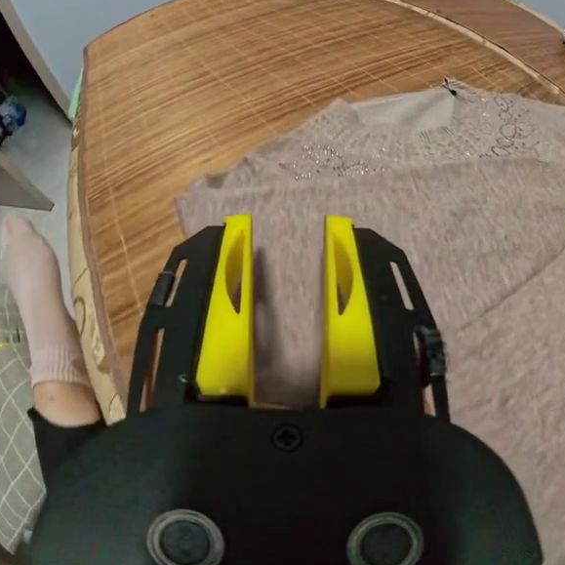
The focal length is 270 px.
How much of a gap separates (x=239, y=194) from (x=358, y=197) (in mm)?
131

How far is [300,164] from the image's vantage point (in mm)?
301

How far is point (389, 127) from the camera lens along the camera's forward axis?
0.310 m

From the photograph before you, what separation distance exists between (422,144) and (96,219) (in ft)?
1.470

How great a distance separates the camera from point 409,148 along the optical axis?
29.6cm

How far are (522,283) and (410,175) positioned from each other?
0.179 metres

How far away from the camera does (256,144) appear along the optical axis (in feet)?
1.083

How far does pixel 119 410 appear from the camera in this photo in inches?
9.71

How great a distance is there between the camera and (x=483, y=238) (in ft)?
0.813

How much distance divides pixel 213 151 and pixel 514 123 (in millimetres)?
479

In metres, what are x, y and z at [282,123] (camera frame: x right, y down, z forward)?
(-0.001, -0.218, 0.339)

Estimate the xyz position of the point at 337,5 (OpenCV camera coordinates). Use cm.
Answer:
(15.2, -74.8, 49.2)

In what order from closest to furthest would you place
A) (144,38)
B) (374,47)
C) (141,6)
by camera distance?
(374,47)
(144,38)
(141,6)

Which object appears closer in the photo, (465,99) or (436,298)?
(436,298)

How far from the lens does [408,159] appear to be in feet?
0.953

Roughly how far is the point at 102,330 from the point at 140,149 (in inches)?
10.51

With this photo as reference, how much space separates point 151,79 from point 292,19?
388mm

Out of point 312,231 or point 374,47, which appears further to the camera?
point 374,47

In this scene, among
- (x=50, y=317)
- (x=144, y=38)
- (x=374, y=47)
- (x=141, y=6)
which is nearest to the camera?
(x=50, y=317)

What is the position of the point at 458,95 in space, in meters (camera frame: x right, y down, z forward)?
(0.287, -0.285, 0.316)

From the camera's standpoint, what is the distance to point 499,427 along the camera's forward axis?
19.4cm

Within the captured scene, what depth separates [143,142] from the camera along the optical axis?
35.8cm

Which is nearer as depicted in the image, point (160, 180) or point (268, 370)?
point (268, 370)
